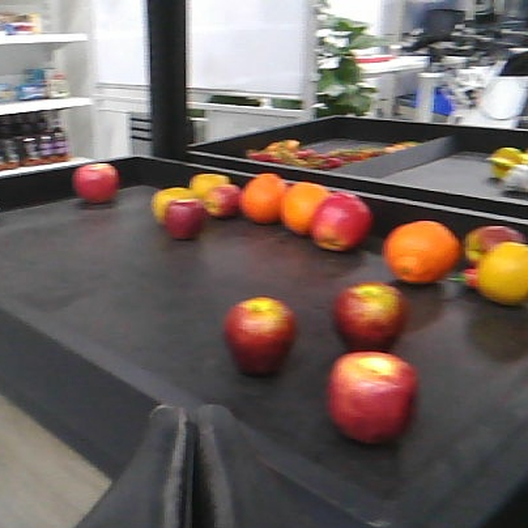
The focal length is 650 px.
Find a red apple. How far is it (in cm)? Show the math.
Pixel: (343, 218)
Edges: (328, 249), (355, 196)
Size in pixels = sqrt((355 - 328)**2 + (249 - 196)**2) = 59 px
Real size ~ 9.6 cm
Distance = focal length * real size / size in pixels = 650 * 9.6 / 59 = 105.8 cm
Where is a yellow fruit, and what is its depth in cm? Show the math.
Pixel: (511, 268)
Edges: (496, 301), (521, 243)
Size in pixels = sqrt((521 - 496)**2 + (301 - 243)**2) = 63 px
Real size ~ 8.0 cm
Distance = focal length * real size / size in pixels = 650 * 8.0 / 63 = 82.5 cm
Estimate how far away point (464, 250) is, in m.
1.05
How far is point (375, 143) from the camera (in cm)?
202.4
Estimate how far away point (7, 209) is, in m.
1.42
